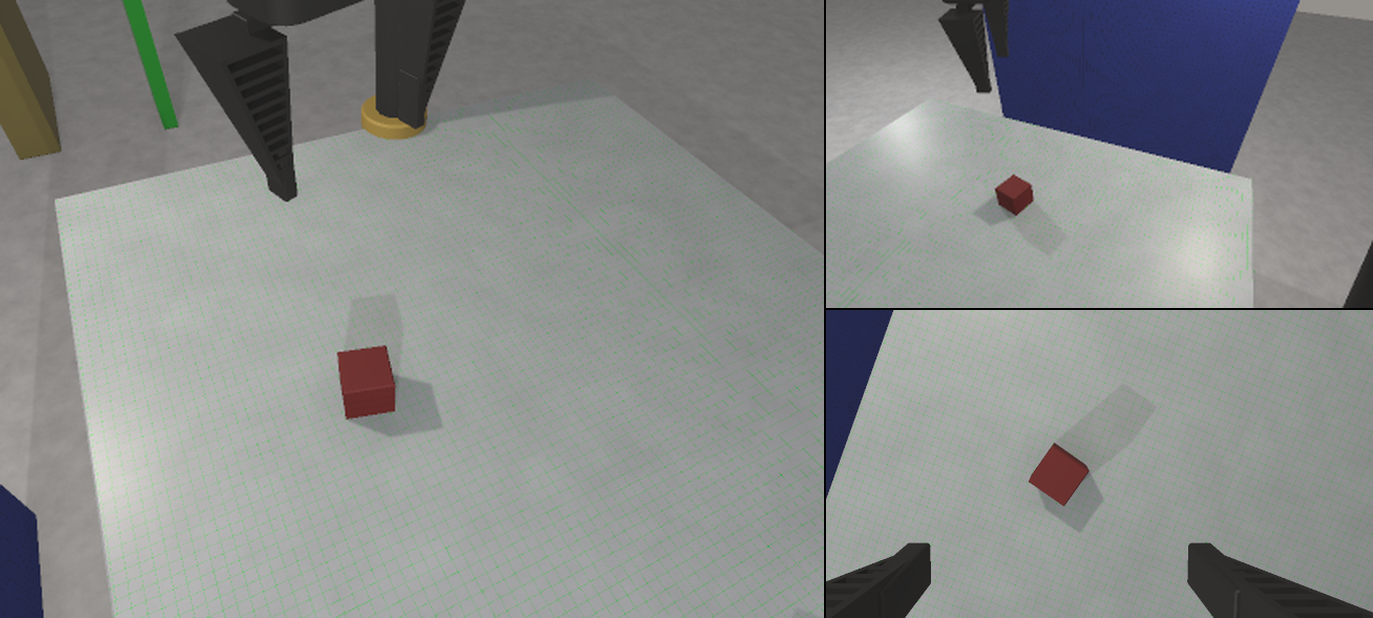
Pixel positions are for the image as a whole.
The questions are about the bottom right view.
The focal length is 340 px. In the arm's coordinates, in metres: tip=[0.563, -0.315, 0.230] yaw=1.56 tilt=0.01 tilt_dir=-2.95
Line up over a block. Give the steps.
Block: pixel (1059, 474)
Spot straight below the gripper: (1059, 470)
Gap right in the picture ≈ 0.000 m
Gap up in the picture ≈ -0.004 m
Picture right, in the arm's axes = (cos(yaw), sin(yaw)) = (cos(1.56), sin(1.56)) = (0.011, 1.000)
Picture up, in the arm's axes = (-sin(yaw), cos(yaw)) = (-1.000, 0.011)
Move = gap right × picture right + gap up × picture up = 0.000 × (0.011, 1.000) + (-0.004) × (-1.000, 0.011) = (0.004, 0.000) m
New position = tip + move = (0.563, -0.315) + (0.004, 0.000) = (0.567, -0.315) m
Length of the move = √(0.004² + 0.000²) = 0.004 m
Lined up before the move (within 0.02 m)? 0.004 < 0.02, so yes
